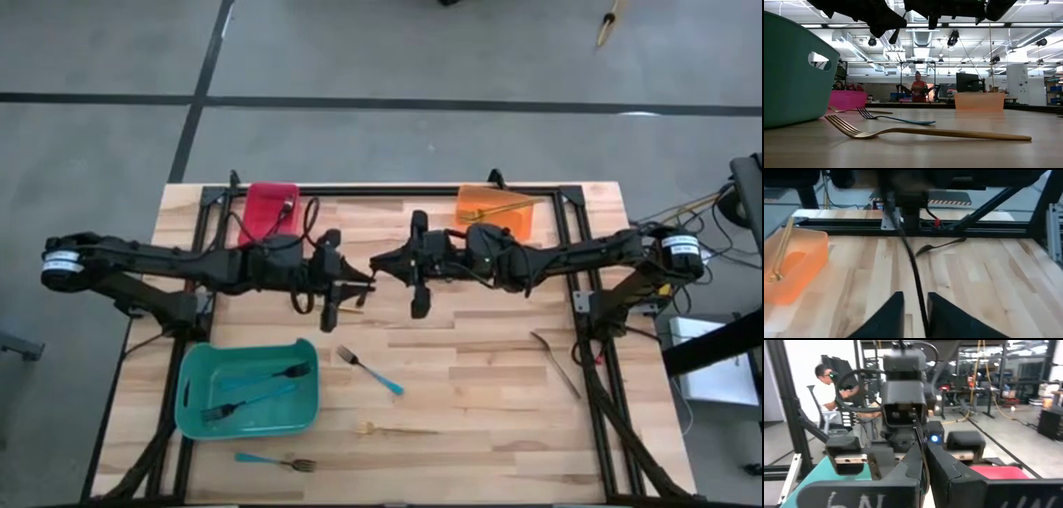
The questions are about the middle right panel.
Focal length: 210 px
Should you shift left or right to be lined up with the thin dark silver-grey fork near (926, 248)?
right
